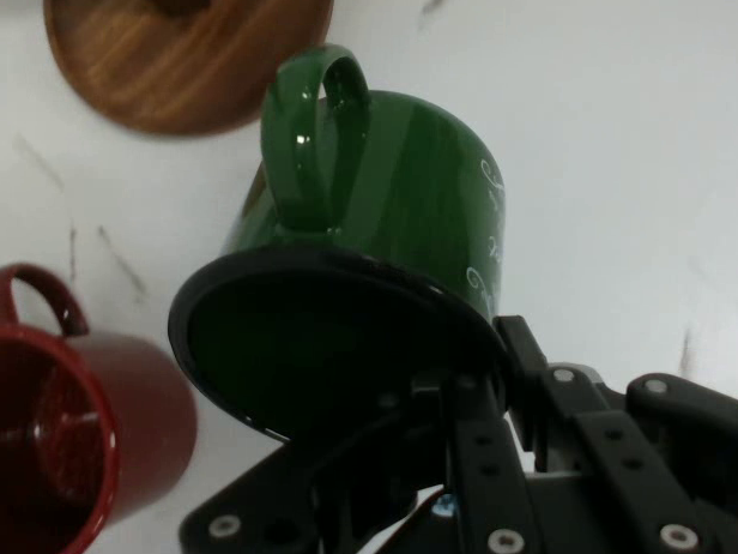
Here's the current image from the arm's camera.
**Question:** Tell me if the point at (457, 94) is farther away than the point at (458, 421).
**Answer:** yes

**Question:** Report the depth value at the point at (66, 62). Round it.
**Answer:** Somewhere near 36 centimeters.

**Question:** Okay, the point at (684, 14) versus the point at (280, 481): which one's closer to the camera?
**Answer:** The point at (280, 481).

